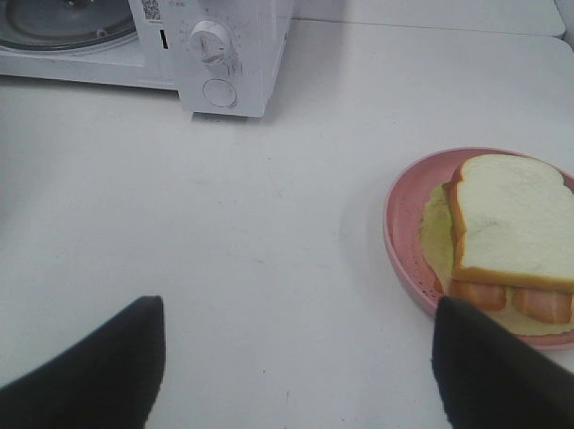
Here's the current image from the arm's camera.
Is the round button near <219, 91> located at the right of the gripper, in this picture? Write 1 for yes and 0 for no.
0

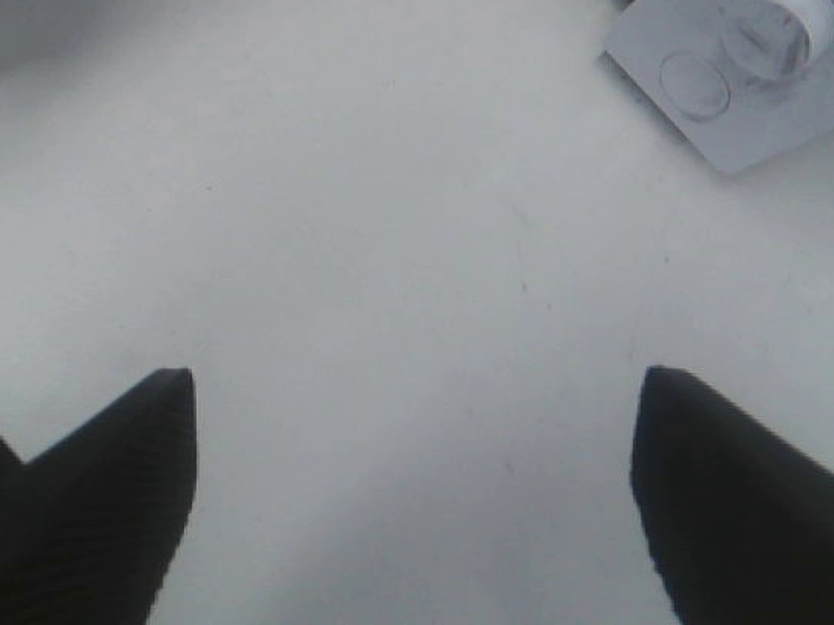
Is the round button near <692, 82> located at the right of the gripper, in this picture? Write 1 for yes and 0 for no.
1

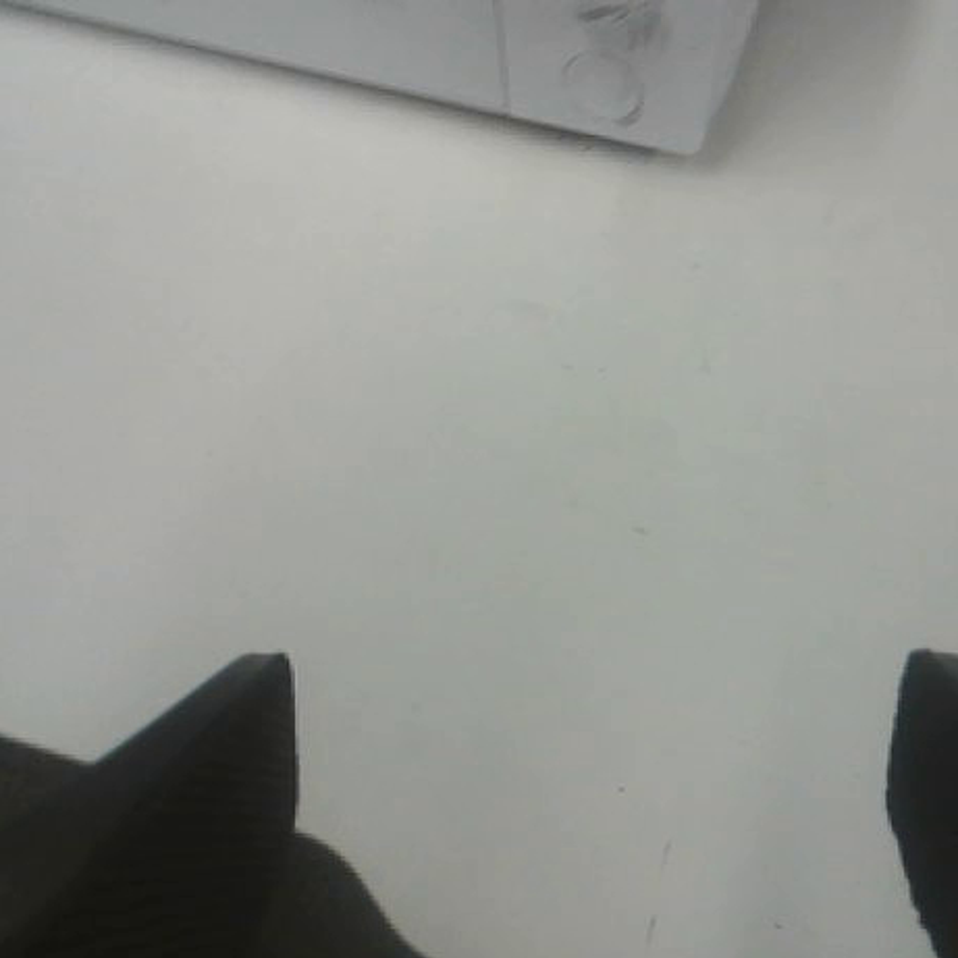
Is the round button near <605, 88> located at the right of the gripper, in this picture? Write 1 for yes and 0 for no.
1

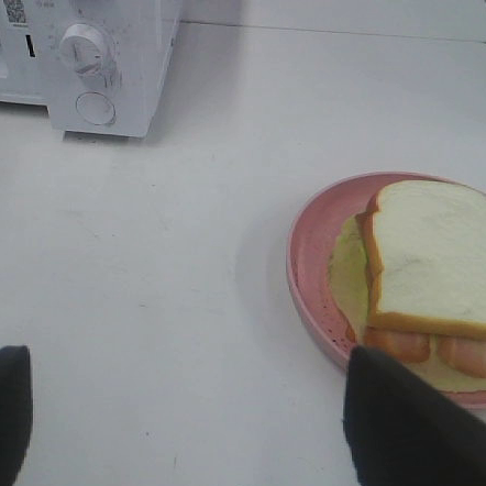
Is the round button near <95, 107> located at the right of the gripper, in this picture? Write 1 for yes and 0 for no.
0

